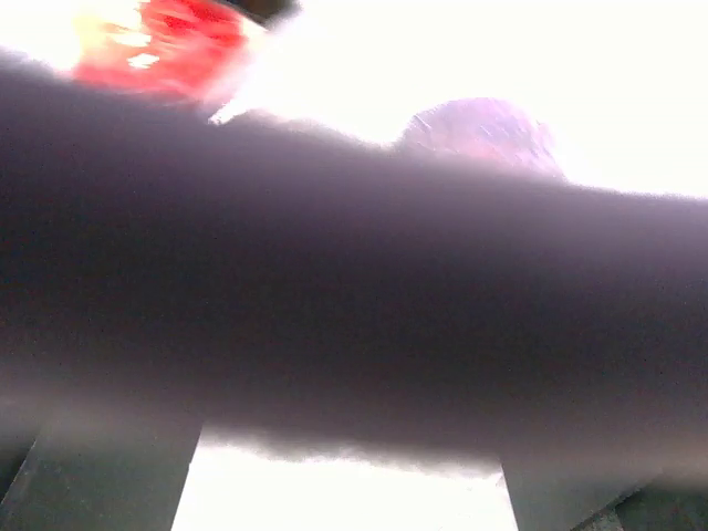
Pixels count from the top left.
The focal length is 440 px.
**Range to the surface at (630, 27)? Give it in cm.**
Roughly 22.7 centimeters.

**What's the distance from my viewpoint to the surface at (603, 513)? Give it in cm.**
7.2 centimeters.

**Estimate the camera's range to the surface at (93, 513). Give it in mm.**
Approximately 81 millimeters.

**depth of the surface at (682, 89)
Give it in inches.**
Approximately 8.6 inches.

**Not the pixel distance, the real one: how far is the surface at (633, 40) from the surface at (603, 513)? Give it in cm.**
Best guess: 24.2 centimeters.

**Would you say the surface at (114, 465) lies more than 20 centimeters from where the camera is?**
No

